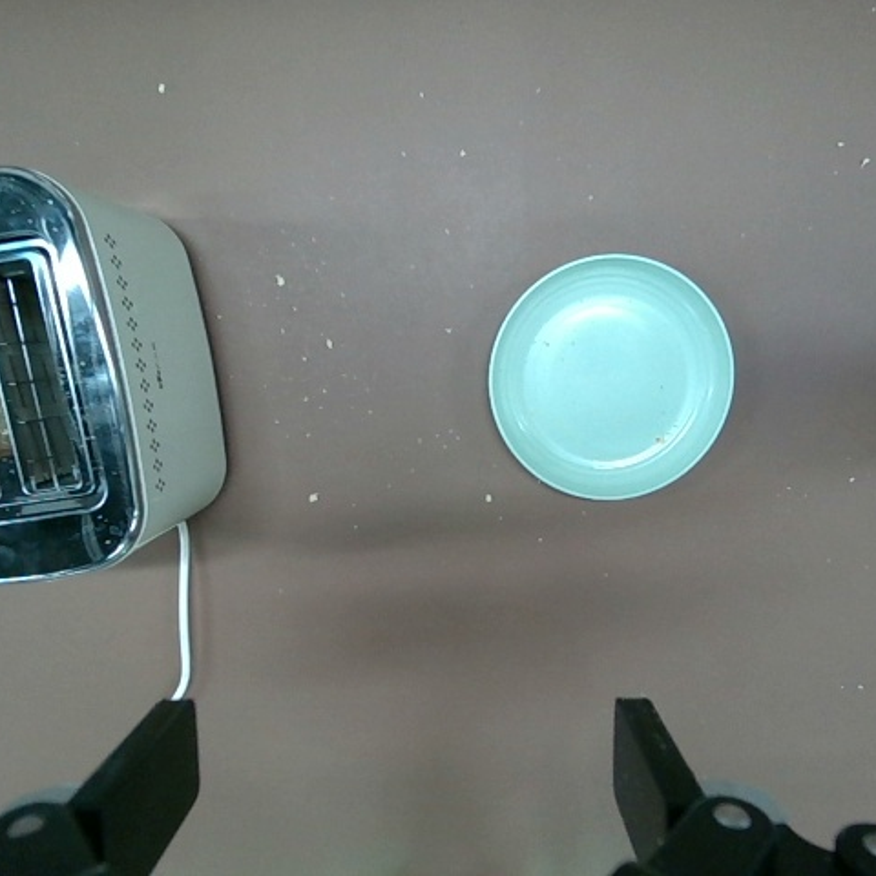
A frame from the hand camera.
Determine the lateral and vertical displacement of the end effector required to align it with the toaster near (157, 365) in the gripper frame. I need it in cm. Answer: It's 19 centimetres left and 9 centimetres up.
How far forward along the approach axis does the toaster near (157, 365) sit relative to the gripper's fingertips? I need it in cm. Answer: 32 centimetres or so.
